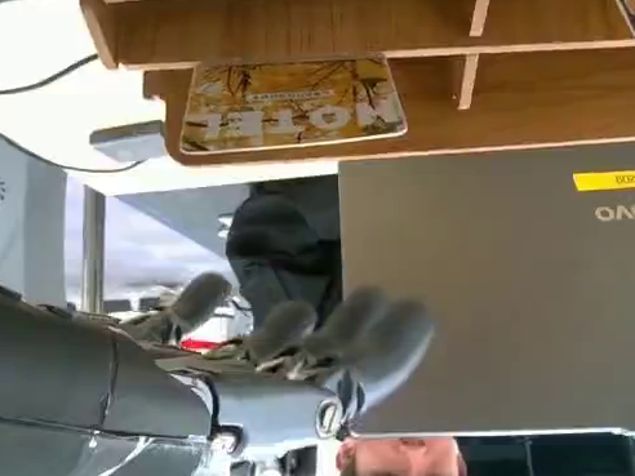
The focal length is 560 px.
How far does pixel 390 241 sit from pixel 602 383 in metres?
0.127

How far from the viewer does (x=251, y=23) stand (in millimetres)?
153

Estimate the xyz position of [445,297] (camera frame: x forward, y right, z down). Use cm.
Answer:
(30.4, 6.9, 3.2)

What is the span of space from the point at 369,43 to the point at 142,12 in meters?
0.065

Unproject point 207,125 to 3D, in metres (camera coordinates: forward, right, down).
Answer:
(0.134, -0.027, -0.027)

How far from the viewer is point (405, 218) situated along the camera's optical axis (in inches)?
13.05

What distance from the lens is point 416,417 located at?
0.276 meters

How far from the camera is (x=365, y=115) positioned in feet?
0.437

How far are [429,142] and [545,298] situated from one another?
0.163 meters

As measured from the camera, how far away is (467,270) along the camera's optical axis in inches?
12.24

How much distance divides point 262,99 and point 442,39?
0.051 metres

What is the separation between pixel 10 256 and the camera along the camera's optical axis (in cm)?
131.5

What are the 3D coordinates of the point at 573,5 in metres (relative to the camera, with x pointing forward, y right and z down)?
(0.156, 0.071, -0.065)

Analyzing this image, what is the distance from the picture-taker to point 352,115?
134mm

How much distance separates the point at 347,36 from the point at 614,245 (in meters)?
0.228

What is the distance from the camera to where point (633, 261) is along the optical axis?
30.3cm

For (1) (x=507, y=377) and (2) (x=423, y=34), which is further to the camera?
(1) (x=507, y=377)

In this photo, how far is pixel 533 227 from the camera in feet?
1.047

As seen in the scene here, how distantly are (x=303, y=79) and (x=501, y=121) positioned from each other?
0.218 ft

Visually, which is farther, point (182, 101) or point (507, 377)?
point (507, 377)

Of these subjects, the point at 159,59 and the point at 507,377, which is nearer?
the point at 159,59
